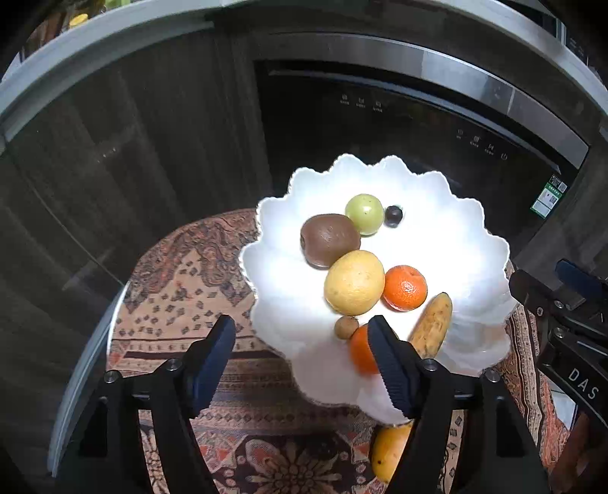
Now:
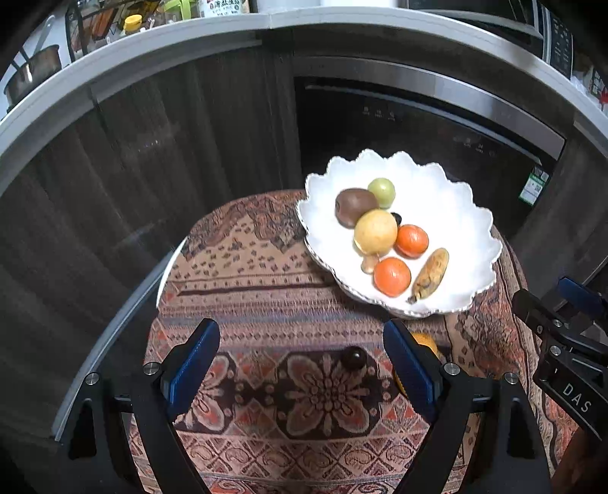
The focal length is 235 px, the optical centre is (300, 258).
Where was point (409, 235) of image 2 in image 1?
[400, 284]
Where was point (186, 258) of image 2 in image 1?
[128, 310]
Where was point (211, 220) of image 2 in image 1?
[154, 257]
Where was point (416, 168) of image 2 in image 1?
[411, 177]
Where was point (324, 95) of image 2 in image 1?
[292, 82]
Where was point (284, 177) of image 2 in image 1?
[251, 181]
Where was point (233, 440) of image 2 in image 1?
out of view
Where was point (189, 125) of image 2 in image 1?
[119, 141]
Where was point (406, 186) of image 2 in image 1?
[397, 202]
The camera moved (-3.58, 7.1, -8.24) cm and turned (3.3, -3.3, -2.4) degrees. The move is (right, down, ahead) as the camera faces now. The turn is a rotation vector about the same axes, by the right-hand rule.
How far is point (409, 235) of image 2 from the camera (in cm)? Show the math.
Same point in image 1: (400, 284)
Lens distortion: too large to triangulate
Estimated depth ≈ 27.7 cm
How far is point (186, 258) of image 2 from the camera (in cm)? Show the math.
Same point in image 1: (128, 310)
Lens distortion: too large to triangulate
Estimated depth ≈ 32.8 cm
